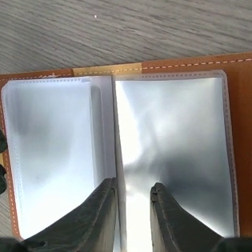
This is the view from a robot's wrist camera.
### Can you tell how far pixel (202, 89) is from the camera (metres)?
About 0.125 metres from the camera.

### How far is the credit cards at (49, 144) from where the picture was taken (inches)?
It's about 6.7 inches away.

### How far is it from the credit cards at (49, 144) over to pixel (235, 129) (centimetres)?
It's about 9.7 centimetres.

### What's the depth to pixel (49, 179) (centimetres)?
Looks like 17.2 centimetres.

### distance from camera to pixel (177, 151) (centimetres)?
Around 13.5 centimetres.

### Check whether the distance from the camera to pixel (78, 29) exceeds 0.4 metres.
no

